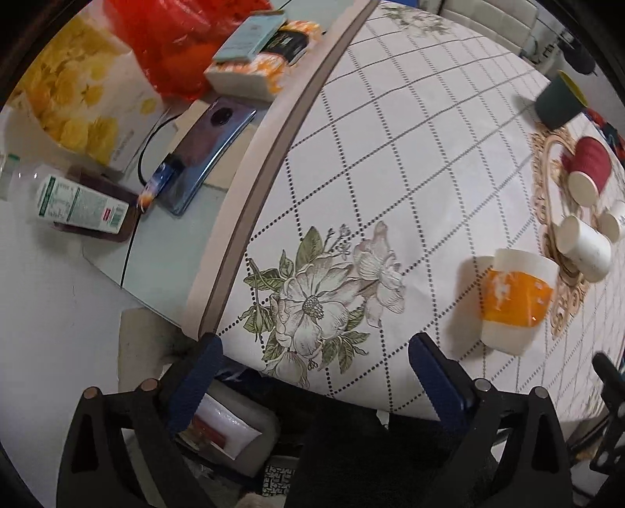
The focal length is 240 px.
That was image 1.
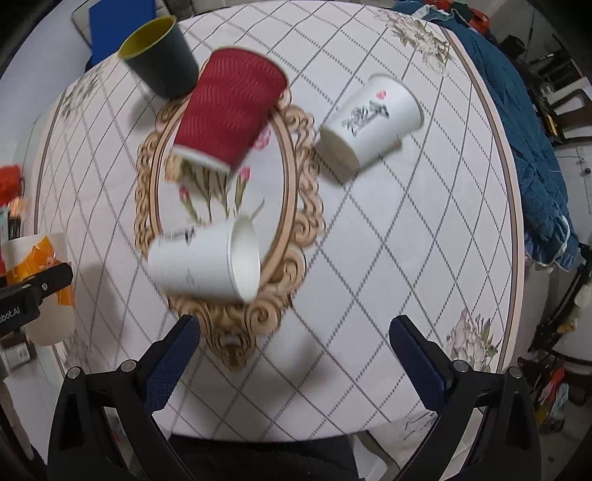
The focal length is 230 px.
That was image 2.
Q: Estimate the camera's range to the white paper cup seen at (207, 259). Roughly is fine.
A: ~0.15 m.
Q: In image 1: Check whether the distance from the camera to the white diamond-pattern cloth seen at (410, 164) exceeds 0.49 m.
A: No.
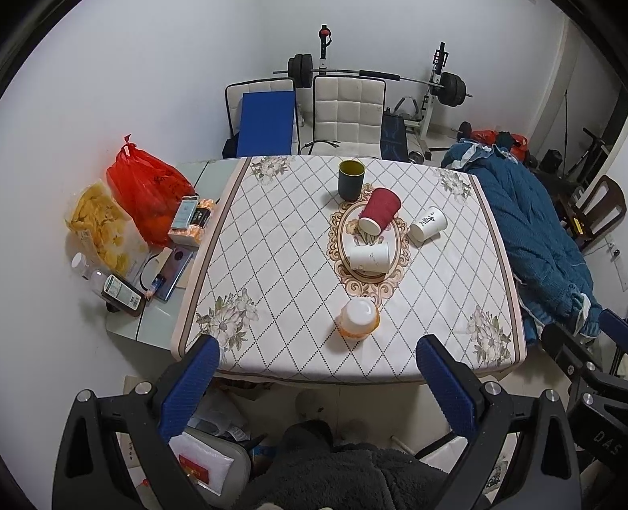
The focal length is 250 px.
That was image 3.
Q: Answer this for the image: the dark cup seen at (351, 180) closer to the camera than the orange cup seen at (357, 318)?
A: No.
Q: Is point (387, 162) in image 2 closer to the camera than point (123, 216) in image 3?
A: Yes.
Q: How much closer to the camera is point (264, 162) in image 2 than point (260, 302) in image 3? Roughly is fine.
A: 0.32 m.
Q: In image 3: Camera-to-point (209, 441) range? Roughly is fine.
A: ~0.57 m.
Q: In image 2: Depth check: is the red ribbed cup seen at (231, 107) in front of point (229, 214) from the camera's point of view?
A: Yes.
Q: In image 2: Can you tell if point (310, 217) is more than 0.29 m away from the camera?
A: No.
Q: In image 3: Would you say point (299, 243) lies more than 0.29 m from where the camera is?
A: Yes.
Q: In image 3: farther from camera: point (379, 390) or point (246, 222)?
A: Point (379, 390).
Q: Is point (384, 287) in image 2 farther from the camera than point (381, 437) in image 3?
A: No.
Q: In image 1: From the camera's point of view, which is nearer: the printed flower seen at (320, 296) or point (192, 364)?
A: Point (192, 364).
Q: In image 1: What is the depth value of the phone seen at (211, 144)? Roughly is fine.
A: ~0.24 m.
